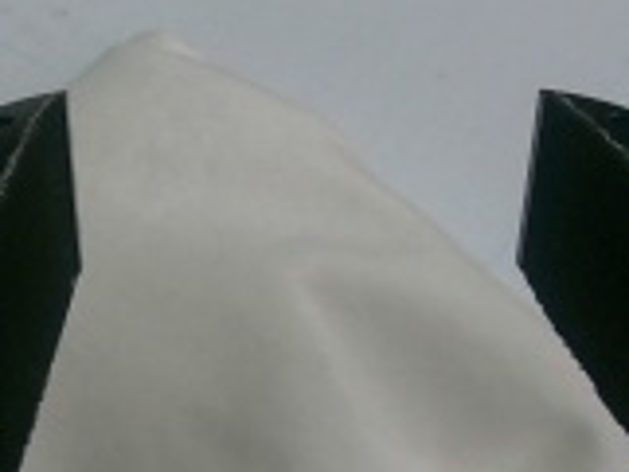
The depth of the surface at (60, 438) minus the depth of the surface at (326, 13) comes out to -9.1 cm.
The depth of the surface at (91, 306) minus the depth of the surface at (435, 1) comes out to -8.5 cm.
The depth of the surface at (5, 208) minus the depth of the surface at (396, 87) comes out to -18.4 cm.
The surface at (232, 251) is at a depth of 21.5 cm.
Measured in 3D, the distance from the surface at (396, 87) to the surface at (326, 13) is 3.7 cm.
